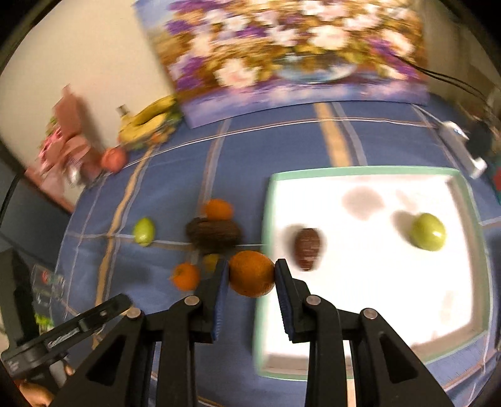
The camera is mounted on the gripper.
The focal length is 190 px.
Input: The green fruit @ [145, 228] lands on which side, right or left, if the image is flipped side-to-side?
Output: right
Input: If the box drawn around the dark brown fruit @ [307, 240] is expanded until it covers the green fruit @ [145, 228] too, which vertical edge of the box stays where it was, the left or right one?
Output: right
